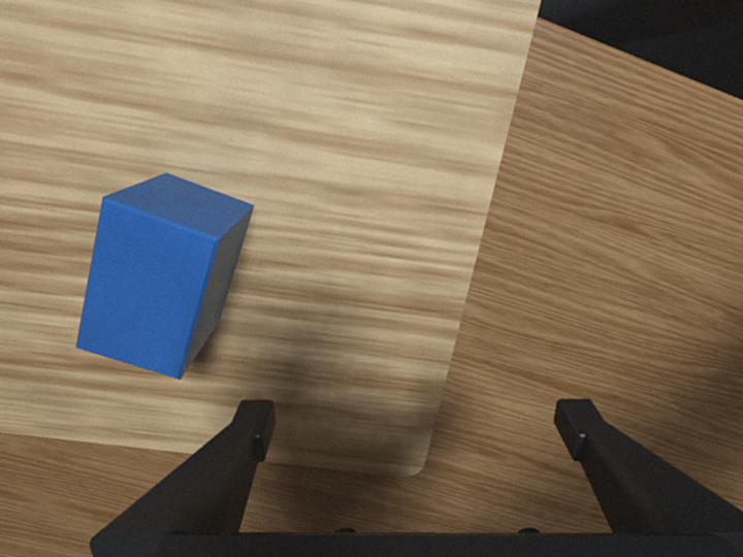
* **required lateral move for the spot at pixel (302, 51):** Left
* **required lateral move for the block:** Left
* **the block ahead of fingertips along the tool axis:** 7.5 centimeters
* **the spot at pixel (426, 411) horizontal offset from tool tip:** Right 2.3 centimeters
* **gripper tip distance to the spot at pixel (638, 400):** 25.5 centimeters
